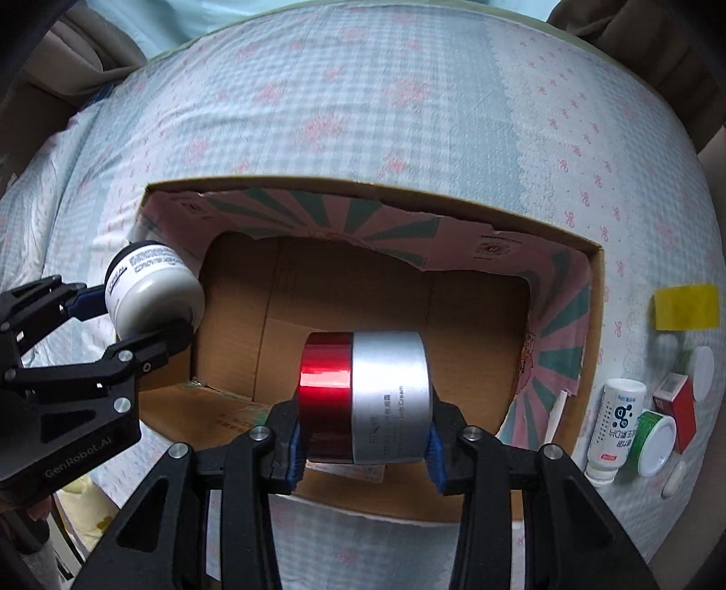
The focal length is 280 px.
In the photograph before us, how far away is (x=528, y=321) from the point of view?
19.6 cm

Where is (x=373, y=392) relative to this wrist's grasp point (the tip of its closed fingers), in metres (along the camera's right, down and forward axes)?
(0.003, -0.008, -0.040)

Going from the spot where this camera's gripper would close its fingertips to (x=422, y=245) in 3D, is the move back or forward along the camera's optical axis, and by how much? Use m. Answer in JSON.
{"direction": "forward", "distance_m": 0.047}

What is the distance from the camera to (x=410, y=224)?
15.3 centimetres

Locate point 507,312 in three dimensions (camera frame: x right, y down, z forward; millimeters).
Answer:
(118, 6, 206)

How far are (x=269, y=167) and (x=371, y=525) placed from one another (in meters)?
0.365

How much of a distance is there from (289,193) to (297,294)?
9.8 centimetres

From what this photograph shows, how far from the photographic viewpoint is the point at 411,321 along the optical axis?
0.217 m

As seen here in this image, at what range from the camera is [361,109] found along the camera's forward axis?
224mm

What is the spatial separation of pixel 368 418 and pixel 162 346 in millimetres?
103

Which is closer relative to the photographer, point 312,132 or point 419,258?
point 419,258

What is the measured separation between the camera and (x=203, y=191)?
159 millimetres

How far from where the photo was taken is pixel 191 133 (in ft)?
0.831

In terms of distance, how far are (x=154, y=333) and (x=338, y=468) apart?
131 mm

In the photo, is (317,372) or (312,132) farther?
(312,132)

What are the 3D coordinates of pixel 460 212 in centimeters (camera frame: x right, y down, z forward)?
(5.0, -4.7, 13.1)

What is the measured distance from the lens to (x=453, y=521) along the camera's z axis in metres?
0.116

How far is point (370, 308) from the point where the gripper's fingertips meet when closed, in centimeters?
9.8

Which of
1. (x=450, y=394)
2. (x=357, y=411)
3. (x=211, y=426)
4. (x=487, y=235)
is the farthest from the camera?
(x=450, y=394)

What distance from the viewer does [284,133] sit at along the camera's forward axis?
23.4cm

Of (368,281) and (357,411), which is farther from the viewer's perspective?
(368,281)

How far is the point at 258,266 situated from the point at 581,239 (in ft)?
0.797

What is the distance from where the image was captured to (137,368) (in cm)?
9.2

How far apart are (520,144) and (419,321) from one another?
200mm

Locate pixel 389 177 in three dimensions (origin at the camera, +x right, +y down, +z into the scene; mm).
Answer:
(23, -109, 220)

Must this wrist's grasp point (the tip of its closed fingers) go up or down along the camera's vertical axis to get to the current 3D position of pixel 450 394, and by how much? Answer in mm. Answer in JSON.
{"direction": "down", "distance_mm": 36}

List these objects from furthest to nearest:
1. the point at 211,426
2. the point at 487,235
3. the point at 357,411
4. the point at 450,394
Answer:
1. the point at 450,394
2. the point at 211,426
3. the point at 487,235
4. the point at 357,411
